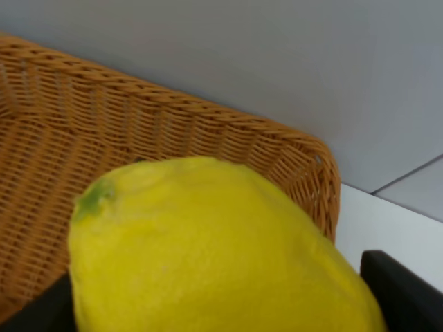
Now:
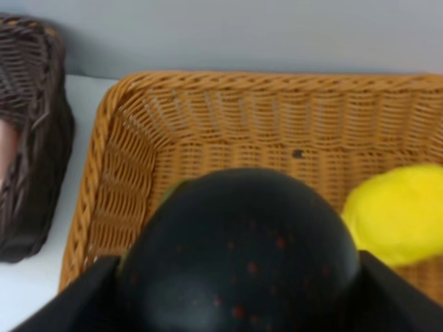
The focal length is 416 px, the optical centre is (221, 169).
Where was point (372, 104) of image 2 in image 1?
[216, 132]
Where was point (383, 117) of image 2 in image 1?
[224, 148]
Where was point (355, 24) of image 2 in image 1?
[210, 52]
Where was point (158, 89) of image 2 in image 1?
[6, 55]
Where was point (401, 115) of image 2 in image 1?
[240, 150]
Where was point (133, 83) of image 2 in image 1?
out of view
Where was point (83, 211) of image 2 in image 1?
out of view
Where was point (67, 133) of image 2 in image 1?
out of view
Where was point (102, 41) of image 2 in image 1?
out of view
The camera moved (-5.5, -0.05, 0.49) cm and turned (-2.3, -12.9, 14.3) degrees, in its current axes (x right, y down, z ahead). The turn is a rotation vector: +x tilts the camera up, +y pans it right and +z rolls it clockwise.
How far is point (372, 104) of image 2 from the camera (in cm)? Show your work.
In image 1: (216, 132)
Lens distortion: small
Corrected for the turn = (216, 132) rotated by (2.3, 12.9, -14.3) degrees = (299, 105)
Disparity in x = 299 - 372 = -73 px
Pixels from centre = 299 - 221 = 78 px
Depth = (focal length * move right - pixels from centre * move ahead) / disparity = (416 * (-5.5) - 78 * 0.49) / (-73) = (-2288 - 38.22) / (-73) = -2326.22 / (-73) = 31.9 cm
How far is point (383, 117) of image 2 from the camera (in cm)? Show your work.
In image 1: (224, 148)
Lens distortion: small
Corrected for the turn = (224, 148) rotated by (2.3, 12.9, -14.3) degrees = (311, 119)
Disparity in x = 311 - 383 = -72 px
Pixels from centre = 311 - 221 = 90 px
Depth = (focal length * move right - pixels from centre * move ahead) / disparity = (416 * (-5.5) - 90 * 0.49) / (-72) = (-2288 - 44.1) / (-72) = -2332.1 / (-72) = 32.4 cm
